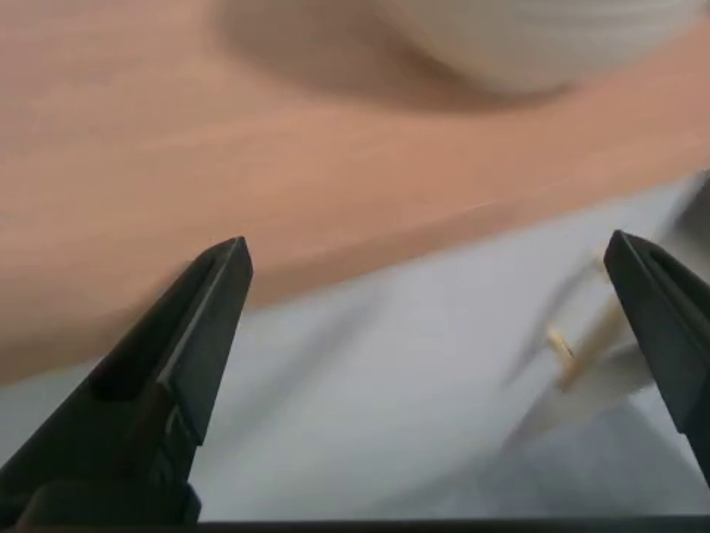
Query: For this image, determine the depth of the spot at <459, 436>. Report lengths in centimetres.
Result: 47.7 cm.
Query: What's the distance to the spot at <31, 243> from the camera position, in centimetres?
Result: 14.7 cm.
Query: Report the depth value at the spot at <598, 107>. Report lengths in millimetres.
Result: 185 mm.
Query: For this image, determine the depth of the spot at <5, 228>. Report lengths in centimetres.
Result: 15.2 cm.
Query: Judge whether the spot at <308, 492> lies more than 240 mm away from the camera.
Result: Yes.
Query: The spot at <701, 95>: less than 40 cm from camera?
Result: Yes.
